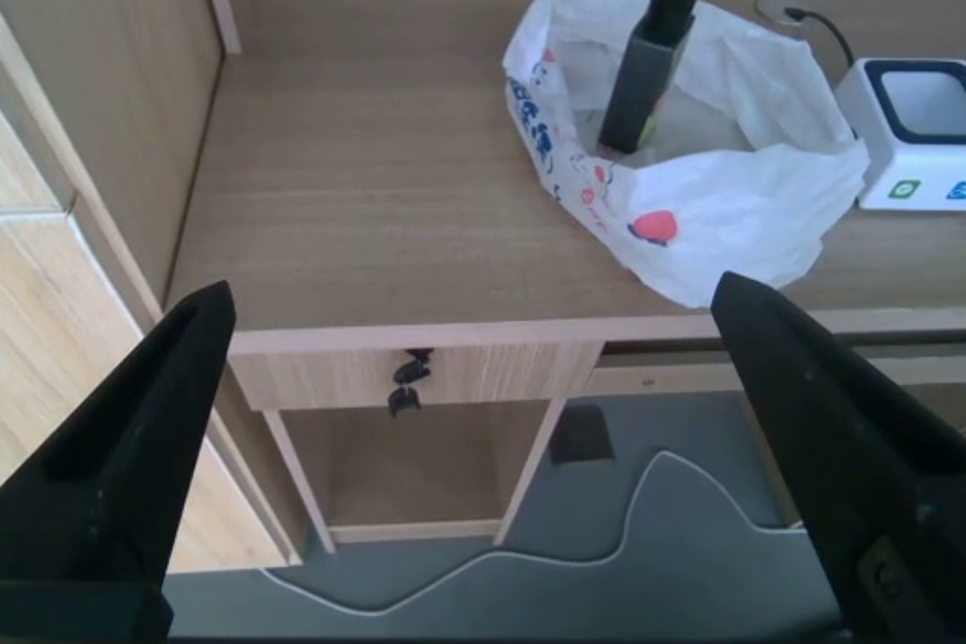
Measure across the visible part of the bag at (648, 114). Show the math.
Real size ~ 28.3 cm
Endpoints: (517, 29), (826, 229)
Size in the image = sqrt((826 - 517)**2 + (229 - 29)**2) = 368 px
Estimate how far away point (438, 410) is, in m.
1.017
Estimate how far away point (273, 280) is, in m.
0.450
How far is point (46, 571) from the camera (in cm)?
7.0
